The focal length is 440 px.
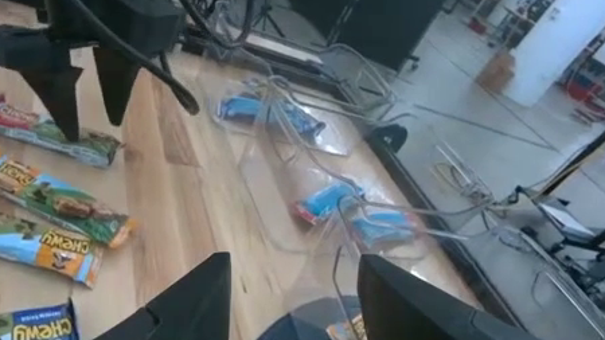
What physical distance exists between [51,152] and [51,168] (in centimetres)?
2.3

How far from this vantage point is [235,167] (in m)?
0.50

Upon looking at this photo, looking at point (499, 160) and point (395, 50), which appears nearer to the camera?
point (499, 160)

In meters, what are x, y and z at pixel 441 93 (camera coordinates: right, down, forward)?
(1.420, -0.785, 4.750)

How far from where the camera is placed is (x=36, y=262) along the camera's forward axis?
0.28 m

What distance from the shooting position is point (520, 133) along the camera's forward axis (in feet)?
15.26

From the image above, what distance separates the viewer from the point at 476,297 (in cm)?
53.4

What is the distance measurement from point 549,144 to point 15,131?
4.97 metres

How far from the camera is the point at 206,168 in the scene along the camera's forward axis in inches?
18.69

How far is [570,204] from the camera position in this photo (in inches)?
136.67

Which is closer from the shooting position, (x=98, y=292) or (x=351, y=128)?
(x=98, y=292)

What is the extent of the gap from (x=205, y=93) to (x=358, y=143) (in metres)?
0.26

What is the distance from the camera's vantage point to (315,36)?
4.11 metres

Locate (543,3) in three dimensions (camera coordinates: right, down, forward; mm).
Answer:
(2386, -1656, 4722)

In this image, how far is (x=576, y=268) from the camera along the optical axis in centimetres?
295.9

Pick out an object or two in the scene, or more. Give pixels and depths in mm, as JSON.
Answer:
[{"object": "bar wrapper", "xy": [26, 241], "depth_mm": 279}]

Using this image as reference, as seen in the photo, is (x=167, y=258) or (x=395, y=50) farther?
(x=395, y=50)

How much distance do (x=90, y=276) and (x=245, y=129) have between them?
0.32m
